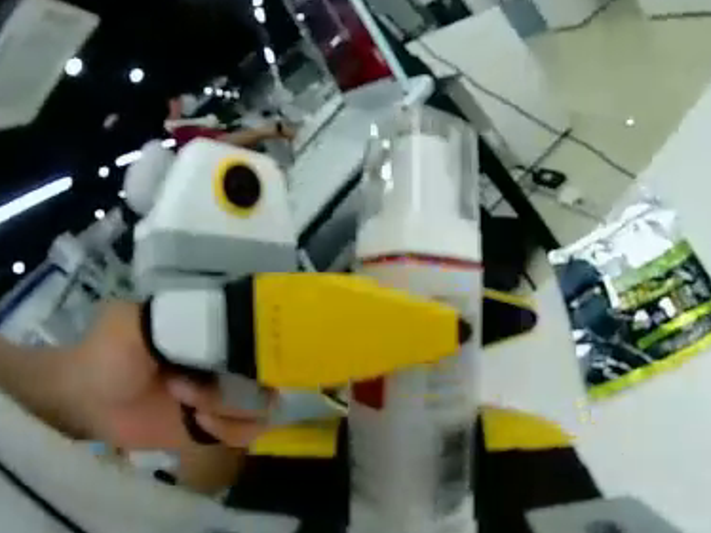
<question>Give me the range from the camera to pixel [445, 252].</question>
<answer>9 centimetres</answer>
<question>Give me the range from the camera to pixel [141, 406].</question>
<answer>16 centimetres</answer>
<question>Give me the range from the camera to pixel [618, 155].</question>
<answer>141 centimetres</answer>
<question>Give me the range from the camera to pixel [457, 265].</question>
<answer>9 centimetres</answer>
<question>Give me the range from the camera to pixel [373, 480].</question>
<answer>10 centimetres</answer>
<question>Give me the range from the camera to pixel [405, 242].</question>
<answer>9 centimetres</answer>
